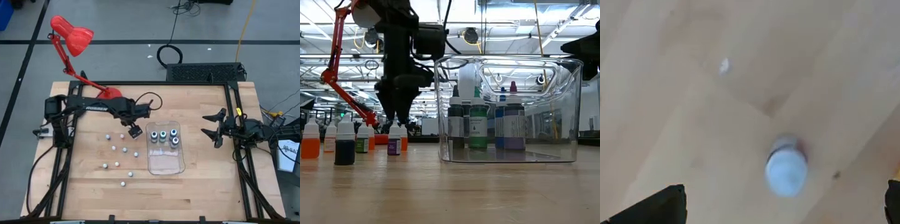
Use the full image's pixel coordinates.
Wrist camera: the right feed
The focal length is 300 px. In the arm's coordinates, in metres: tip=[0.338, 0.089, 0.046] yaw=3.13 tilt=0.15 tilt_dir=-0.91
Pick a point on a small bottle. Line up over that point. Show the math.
Small bottle: pixel (785, 168)
Where the gripper would land: (784, 175)
Gap right in the image ≈ 0.001 m
Gap up in the image ≈ 0.002 m
Image right, in the arm's axes = (cos(yaw), sin(yaw)) = (cos(3.13), sin(3.13)) = (-1.000, 0.012)
Image up, in the arm's axes = (-sin(yaw), cos(yaw)) = (-0.012, -1.000)
Move = gap right × image right + gap up × image up = 0.001 × (-1.000, 0.012) + 0.002 × (-0.012, -1.000) = (-0.001, -0.002) m
New position = tip + move = (0.338, 0.089) + (-0.001, -0.002) = (0.337, 0.087) m
Length of the move = √((-0.001)² + (-0.002)²) = 0.002 m
Already lined up (within 0.02 m)? 0.002 < 0.02, so yes
